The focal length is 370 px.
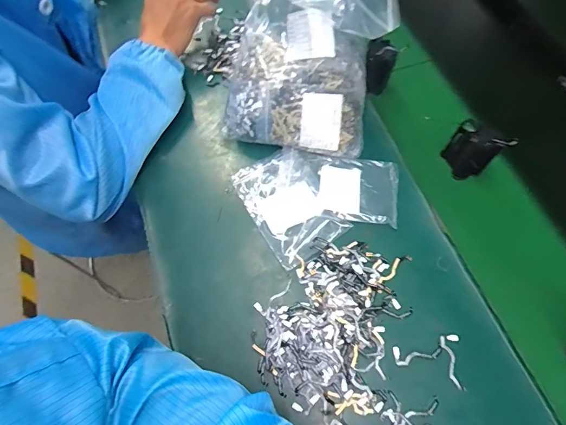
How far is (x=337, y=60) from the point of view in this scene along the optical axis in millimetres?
463

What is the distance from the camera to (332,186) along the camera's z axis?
0.462m

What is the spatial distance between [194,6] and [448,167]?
40.9 cm

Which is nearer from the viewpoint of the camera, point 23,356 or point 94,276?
point 23,356

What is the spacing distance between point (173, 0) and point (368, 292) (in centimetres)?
45.3

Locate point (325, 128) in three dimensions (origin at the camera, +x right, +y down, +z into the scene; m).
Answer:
(0.053, -0.104, 0.455)

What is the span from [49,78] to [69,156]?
194mm

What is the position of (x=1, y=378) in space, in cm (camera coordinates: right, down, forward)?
(-19.2, 11.3, 25.0)

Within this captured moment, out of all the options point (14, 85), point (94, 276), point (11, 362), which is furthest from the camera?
point (94, 276)

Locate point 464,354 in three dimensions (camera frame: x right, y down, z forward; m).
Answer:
(0.188, 0.147, 0.379)

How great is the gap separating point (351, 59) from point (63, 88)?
0.441 meters

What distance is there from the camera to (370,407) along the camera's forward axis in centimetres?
36.1

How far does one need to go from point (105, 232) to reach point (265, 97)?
1.556 ft

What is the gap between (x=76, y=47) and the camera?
57.3 centimetres

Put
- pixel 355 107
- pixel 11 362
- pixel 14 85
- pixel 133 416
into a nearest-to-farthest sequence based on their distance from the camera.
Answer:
1. pixel 11 362
2. pixel 133 416
3. pixel 14 85
4. pixel 355 107

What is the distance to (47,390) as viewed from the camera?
0.873 ft

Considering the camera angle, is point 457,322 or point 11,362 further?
point 457,322

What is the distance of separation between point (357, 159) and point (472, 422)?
1.026 feet

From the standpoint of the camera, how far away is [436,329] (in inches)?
15.37

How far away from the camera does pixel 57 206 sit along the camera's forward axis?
0.428m

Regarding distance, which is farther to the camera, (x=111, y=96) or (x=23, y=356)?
(x=111, y=96)

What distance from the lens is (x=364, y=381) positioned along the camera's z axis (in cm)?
37.0

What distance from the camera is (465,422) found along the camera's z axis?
354 mm
